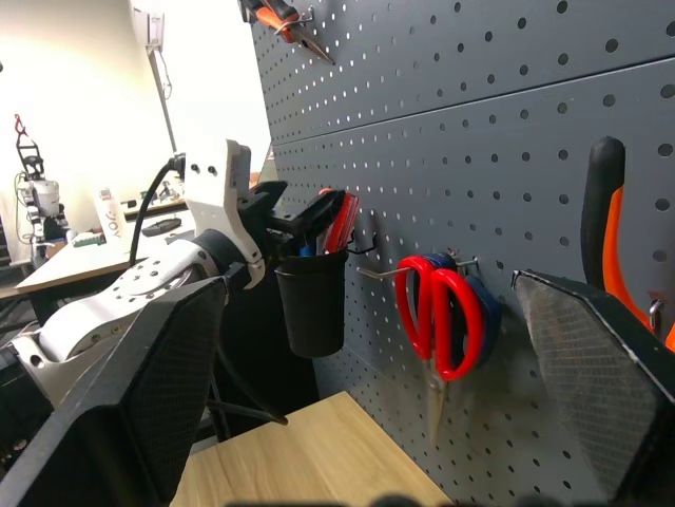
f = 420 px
pixel (428, 289) further from lens than the black cup located at (311, 307)
Answer yes or no.
=> No.
How much extra distance from the camera does pixel (471, 357) have compared with pixel (554, 203)? Roughly is fine.
=> About 0.04 meters.
Find the distance between pixel (348, 108) and the camera. Roughly is fine.
=> About 0.40 meters.
How far into the scene is pixel (36, 303), counting from the camera? Roughly is fine.
=> About 1.12 meters.
